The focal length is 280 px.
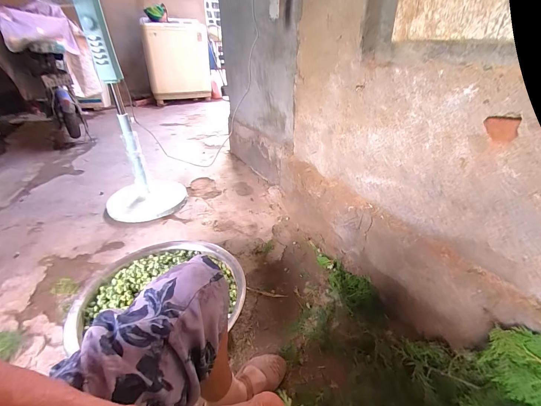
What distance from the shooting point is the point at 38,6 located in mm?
2016

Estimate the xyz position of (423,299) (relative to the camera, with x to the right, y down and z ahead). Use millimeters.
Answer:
(429, 272, 778)

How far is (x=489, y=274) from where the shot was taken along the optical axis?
0.652m

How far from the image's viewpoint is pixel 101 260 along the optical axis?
41.67 inches

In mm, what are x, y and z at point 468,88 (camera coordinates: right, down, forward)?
(436, -253, 611)

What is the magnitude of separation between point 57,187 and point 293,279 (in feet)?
4.631

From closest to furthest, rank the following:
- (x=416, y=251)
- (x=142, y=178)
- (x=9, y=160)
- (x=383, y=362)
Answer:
(x=383, y=362) < (x=416, y=251) < (x=142, y=178) < (x=9, y=160)

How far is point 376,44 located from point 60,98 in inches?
76.06

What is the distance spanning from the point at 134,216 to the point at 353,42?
1134mm

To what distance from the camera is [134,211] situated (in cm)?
128.4

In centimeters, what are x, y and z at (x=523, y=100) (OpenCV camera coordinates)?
(48.7, -19.6, 53.4)

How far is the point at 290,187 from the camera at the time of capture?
1294 mm

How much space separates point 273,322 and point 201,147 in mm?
1480

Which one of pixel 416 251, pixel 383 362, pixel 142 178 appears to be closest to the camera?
pixel 383 362

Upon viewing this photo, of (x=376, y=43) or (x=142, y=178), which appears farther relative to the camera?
(x=142, y=178)

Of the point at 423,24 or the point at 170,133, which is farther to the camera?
the point at 170,133

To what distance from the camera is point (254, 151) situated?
1.624m

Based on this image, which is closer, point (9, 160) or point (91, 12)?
point (91, 12)

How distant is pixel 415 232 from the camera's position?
0.783 metres

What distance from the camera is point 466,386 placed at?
60.5cm

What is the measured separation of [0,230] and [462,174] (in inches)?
66.61

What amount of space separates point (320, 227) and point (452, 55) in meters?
0.690

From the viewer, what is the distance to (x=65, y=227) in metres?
1.227
